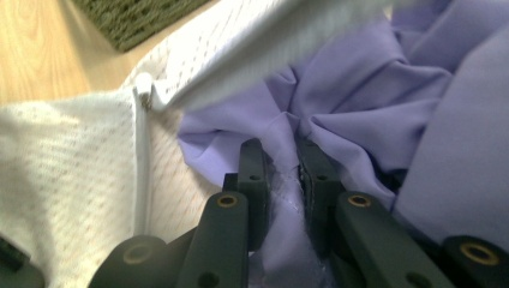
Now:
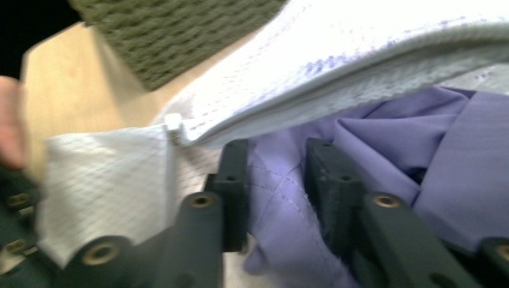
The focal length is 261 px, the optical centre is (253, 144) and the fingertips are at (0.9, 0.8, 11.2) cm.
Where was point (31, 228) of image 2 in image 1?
out of view
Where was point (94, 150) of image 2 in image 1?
[54, 120]
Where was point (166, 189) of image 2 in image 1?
[137, 158]
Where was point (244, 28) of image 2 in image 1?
out of view
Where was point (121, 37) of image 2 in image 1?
out of view
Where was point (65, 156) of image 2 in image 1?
[20, 128]
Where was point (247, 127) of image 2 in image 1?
[224, 84]
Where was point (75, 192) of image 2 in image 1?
[35, 168]
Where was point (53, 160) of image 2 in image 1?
[6, 133]
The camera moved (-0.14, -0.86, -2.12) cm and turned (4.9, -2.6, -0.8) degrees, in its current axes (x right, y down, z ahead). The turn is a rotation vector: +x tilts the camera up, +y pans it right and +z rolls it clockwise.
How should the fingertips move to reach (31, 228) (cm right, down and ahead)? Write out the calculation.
In image 1: out of view, so can't triangulate
Estimated depth ~ 13.8 cm
Right of the camera = (x - centre x) * depth / focal length = (31 - 253) * 13.8 / 261 = -11.7 cm
Down from the camera = (y - centre y) * depth / focal length = (228 - 144) * 13.8 / 261 = 4.4 cm
Offset = (right, down, depth) - fingertips = (-11.7, 4.4, 13.8) - (0.9, 0.8, 11.2) = (-12.6, 3.6, 2.6) cm
Is that point where the fingertips would close? no
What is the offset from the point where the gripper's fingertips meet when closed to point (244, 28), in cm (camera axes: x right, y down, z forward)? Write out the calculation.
In image 1: out of view, so can't triangulate
Estimated depth ~ 26.1 cm
Right of the camera = (x - centre x) * depth / focal length = (244 - 253) * 26.1 / 261 = -0.9 cm
Down from the camera = (y - centre y) * depth / focal length = (28 - 144) * 26.1 / 261 = -11.6 cm
Offset = (right, down, depth) - fingertips = (-0.9, -11.6, 26.1) - (0.9, 0.8, 11.2) = (-1.8, -12.4, 14.9) cm
Is that point where the fingertips would close? no
